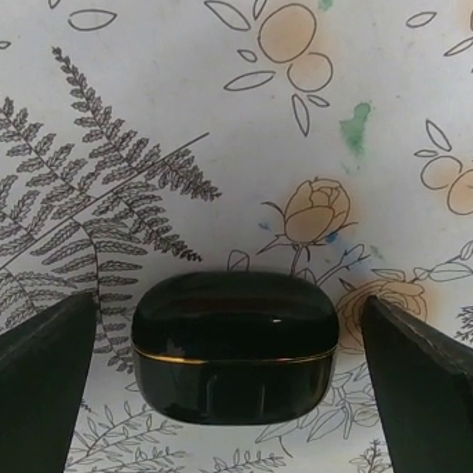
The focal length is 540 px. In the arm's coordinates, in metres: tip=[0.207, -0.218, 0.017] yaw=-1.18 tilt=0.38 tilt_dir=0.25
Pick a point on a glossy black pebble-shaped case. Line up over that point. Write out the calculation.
Glossy black pebble-shaped case: pixel (233, 345)
Going straight down, the gripper lands at: (228, 308)
Gap right in the picture ≈ 0.000 m
Gap up in the picture ≈ 0.000 m
Picture right, in the arm's axes = (cos(yaw), sin(yaw)) = (cos(-1.18), sin(-1.18)) = (0.381, -0.925)
Picture up, in the arm's axes = (-sin(yaw), cos(yaw)) = (0.925, 0.381)
Move = gap right * picture right + gap up * picture up = 0.000 * (0.381, -0.925) + 0.000 * (0.925, 0.381) = (0.000, 0.000) m
Goal = tip + move = (0.207, -0.218) + (0.000, 0.000) = (0.207, -0.218) m
Distance to move = sqrt(0.000^2 + 0.000^2) = 0.000 m
Lined up already (within 0.02 m)? 0.000 < 0.02, so yes
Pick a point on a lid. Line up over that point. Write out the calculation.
Lid: pixel (224, 315)
Going straight down, the gripper lands at: (228, 308)
Gap right in the picture ≈ -0.002 m
Gap up in the picture ≈ 0.008 m
Picture right, in the arm's axes = (cos(yaw), sin(yaw)) = (cos(-1.18), sin(-1.18)) = (0.381, -0.925)
Picture up, in the arm's axes = (-sin(yaw), cos(yaw)) = (0.925, 0.381)
Move = gap right * picture right + gap up * picture up = -0.002 * (0.381, -0.925) + 0.008 * (0.925, 0.381) = (0.007, 0.005) m
Goal = tip + move = (0.207, -0.218) + (0.007, 0.005) = (0.214, -0.213) m
Distance to move = sqrt(0.007^2 + 0.005^2) = 0.009 m
Lined up already (within 0.02 m)? 0.009 < 0.02, so yes
